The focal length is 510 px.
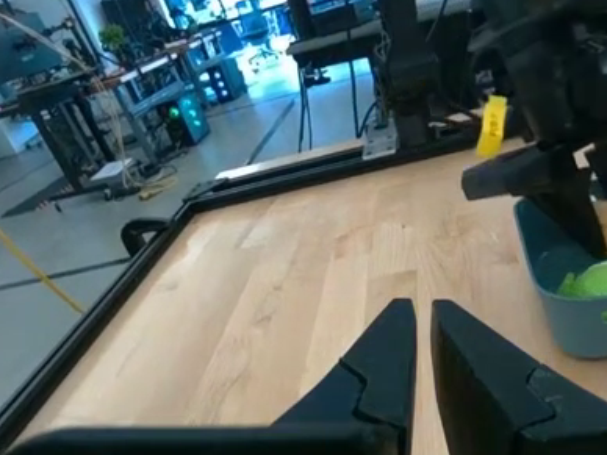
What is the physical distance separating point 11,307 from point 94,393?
2.826 meters

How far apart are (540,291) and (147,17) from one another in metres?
4.782

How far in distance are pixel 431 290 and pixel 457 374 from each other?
14.54 inches

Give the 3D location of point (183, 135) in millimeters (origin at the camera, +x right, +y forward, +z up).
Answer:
(-982, 4479, 775)

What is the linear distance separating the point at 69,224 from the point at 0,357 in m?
1.664

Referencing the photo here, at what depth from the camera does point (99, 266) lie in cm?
306.2

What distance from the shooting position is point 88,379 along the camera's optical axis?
50.6cm

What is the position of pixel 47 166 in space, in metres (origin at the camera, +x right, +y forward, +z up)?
(-2.391, 5.213, 0.575)

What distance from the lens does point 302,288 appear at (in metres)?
0.518

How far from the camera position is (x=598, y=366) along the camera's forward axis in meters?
0.300

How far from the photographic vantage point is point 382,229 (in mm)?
569

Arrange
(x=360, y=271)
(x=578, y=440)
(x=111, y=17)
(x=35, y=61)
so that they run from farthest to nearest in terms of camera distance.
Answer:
(x=111, y=17) > (x=35, y=61) > (x=360, y=271) > (x=578, y=440)

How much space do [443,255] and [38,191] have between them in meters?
4.764

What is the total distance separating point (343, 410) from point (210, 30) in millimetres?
4923

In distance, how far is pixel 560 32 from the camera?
29.8cm

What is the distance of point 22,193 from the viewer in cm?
472.9

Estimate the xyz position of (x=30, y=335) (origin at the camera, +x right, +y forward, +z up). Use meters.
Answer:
(-1.255, 2.554, -0.506)

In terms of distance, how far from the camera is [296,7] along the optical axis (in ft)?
3.737

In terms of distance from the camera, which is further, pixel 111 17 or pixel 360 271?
pixel 111 17

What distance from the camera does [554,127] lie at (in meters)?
0.312

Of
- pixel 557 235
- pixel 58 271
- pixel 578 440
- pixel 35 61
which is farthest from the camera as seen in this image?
pixel 35 61

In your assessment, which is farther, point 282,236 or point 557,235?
point 282,236

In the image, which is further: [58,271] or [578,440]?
[58,271]
